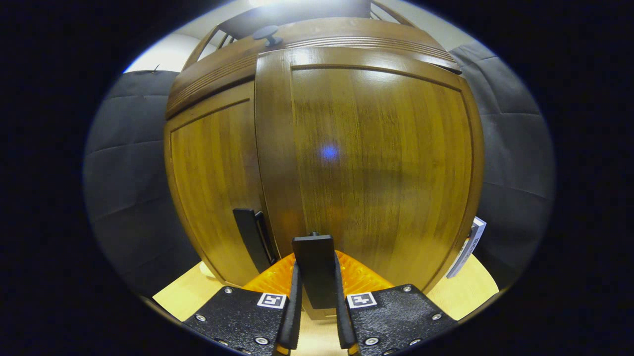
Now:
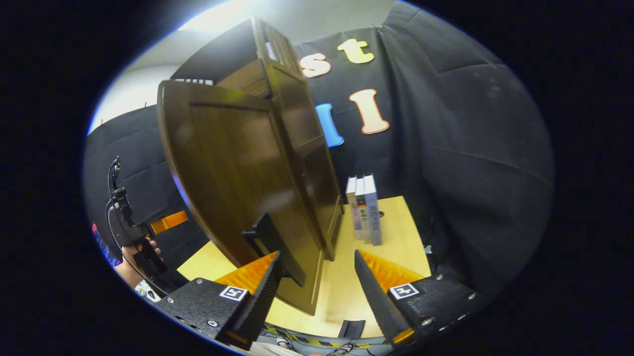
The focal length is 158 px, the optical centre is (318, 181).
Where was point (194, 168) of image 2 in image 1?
moved
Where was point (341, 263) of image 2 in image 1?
hidden
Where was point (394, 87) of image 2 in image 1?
hidden
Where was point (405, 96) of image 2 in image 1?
hidden
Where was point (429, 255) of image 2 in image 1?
hidden
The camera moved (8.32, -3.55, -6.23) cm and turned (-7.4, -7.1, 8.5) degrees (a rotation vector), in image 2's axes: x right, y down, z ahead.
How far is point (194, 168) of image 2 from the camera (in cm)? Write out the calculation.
In image 1: it moved, so can't triangulate
Estimated depth ≈ 11.3 cm
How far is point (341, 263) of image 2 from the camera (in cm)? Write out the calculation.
In image 1: hidden, so can't triangulate
Estimated depth ≈ 44.2 cm
